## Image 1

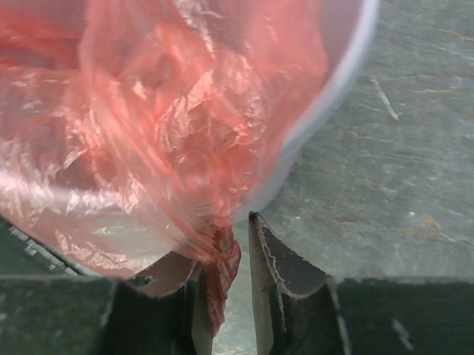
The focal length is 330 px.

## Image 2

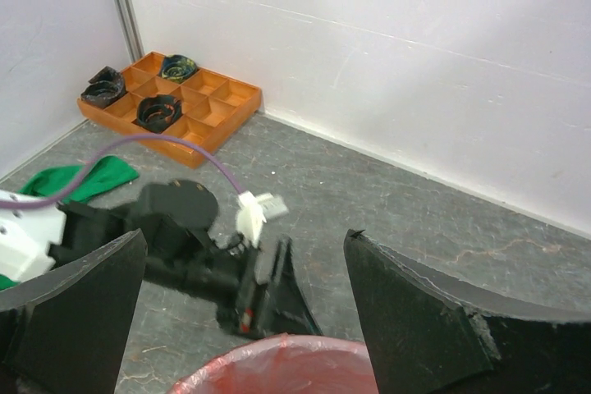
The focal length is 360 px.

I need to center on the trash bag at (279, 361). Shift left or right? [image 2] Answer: right
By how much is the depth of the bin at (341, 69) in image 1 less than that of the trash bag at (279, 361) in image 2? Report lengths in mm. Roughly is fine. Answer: 108mm
